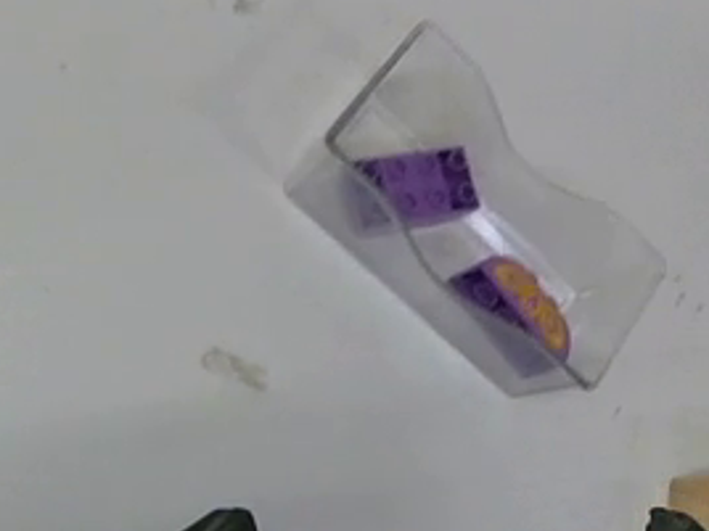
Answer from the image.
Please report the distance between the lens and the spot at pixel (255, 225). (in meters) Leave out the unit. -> 0.477
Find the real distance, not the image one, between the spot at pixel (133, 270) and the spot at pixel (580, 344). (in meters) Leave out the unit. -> 0.228
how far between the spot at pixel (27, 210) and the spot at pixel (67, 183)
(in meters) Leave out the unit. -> 0.020
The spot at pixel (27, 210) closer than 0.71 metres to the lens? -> yes
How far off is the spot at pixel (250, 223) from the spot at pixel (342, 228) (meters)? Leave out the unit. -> 0.044
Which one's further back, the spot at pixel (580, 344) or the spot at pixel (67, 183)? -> spot at pixel (580, 344)
